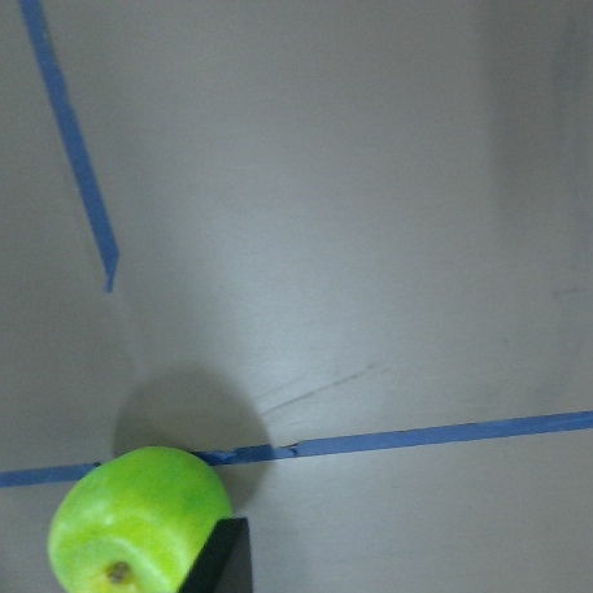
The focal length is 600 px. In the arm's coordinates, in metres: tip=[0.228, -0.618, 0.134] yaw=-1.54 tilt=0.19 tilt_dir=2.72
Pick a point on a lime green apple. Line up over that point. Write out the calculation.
Lime green apple: at (133, 524)
Where the gripper would land: (433, 351)
Offset right in the image: about -0.134 m
Offset up in the image: about -0.063 m
Image right, in the arm's axes = (cos(yaw), sin(yaw)) = (cos(-1.54), sin(-1.54)) = (0.031, -1.000)
Image up, in the arm's axes = (-sin(yaw), cos(yaw)) = (1.000, 0.031)
Move = offset right * image right + offset up * image up = -0.134 * (0.031, -1.000) + (-0.063) * (1.000, 0.031) = (-0.067, 0.132) m
Target = tip + move = (0.228, -0.618) + (-0.067, 0.132) = (0.161, -0.486) m
Distance to move = sqrt((-0.067)^2 + 0.132^2) = 0.148 m
Lined up to begin with (within 0.02 m)? 0.148 >= 0.02, so no
